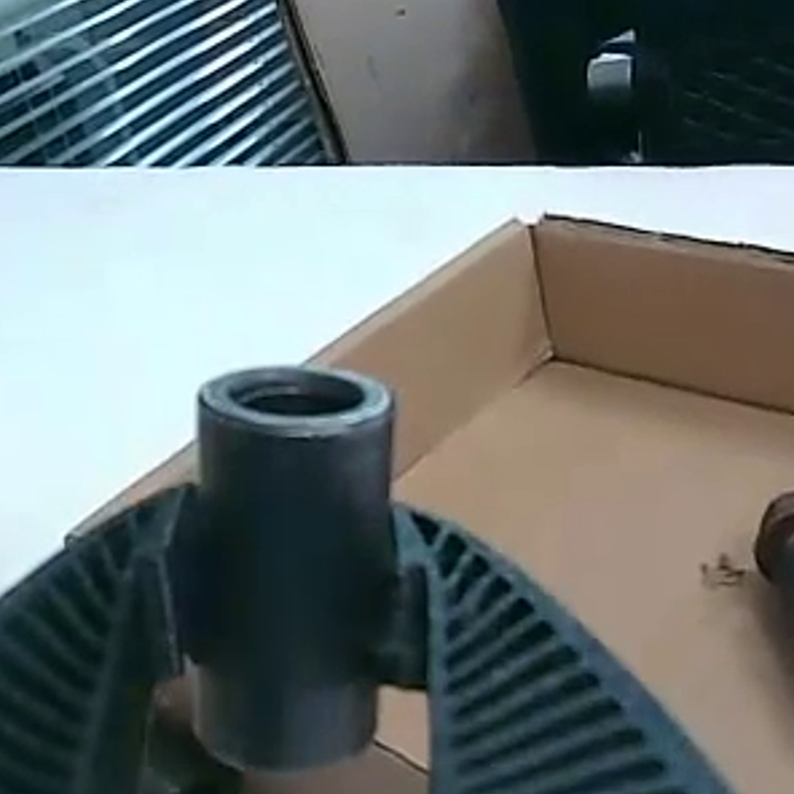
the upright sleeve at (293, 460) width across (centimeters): 2
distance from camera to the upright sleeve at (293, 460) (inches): 4
